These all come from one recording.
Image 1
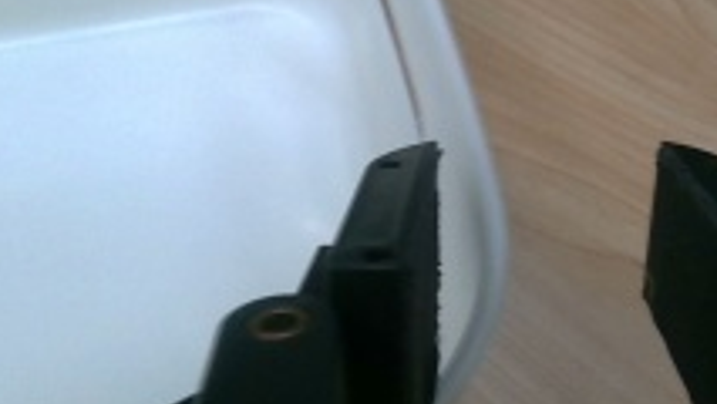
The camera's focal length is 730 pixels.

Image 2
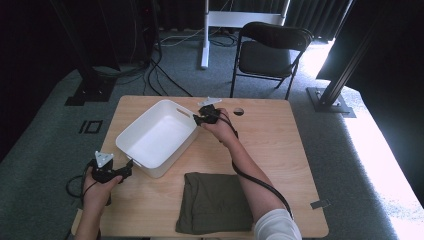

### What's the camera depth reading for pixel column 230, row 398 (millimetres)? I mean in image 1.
63

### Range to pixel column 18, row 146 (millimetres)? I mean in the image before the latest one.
234

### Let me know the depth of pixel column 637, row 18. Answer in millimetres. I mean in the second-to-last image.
249

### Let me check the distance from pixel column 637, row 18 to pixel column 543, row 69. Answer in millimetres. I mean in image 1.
45

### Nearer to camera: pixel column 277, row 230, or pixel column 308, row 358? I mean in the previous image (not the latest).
pixel column 308, row 358

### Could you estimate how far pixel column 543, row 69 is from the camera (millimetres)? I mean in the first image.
239

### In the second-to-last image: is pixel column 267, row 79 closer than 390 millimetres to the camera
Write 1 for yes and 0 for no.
1

